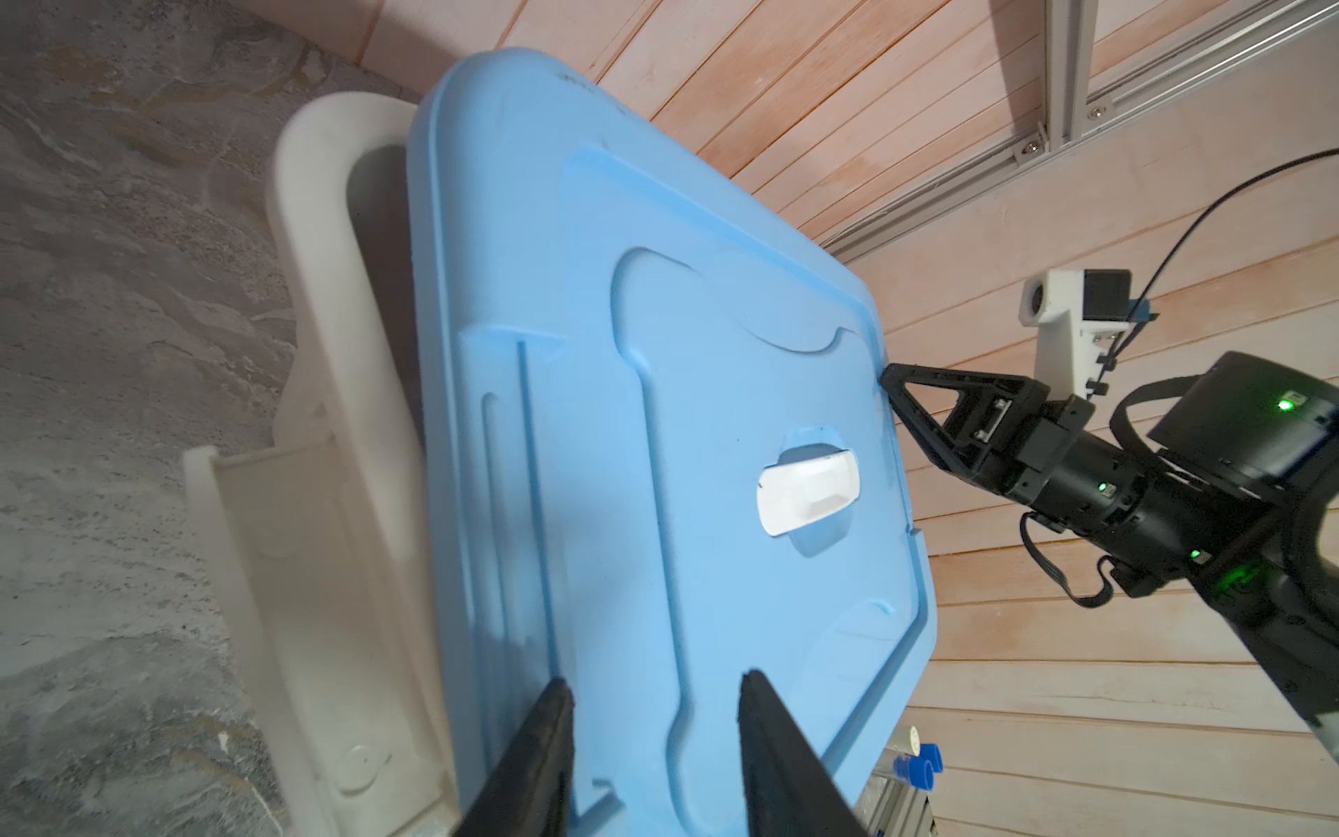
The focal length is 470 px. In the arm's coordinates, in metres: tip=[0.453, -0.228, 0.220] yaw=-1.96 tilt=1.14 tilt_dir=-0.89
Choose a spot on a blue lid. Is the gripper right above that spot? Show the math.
Blue lid: at (653, 347)
Spot straight below the gripper: (595, 701)
Offset right in the image ≈ 0.006 m
Offset up in the image ≈ 0.086 m
Image right, in the arm's axes = (cos(yaw), sin(yaw)) = (cos(-1.96), sin(-1.96)) = (-0.379, -0.925)
Image up, in the arm's axes = (-sin(yaw), cos(yaw)) = (0.925, -0.379)
Move = offset right × image right + offset up × image up = 0.006 × (-0.379, -0.925) + 0.086 × (0.925, -0.379) = (0.077, -0.038) m
New position = tip + move = (0.453, -0.228) + (0.077, -0.038) = (0.530, -0.266) m
Distance to move = √(0.077² + (-0.038)²) = 0.086 m
Lined up (within 0.02 m)? 0.086 ≥ 0.02, so no
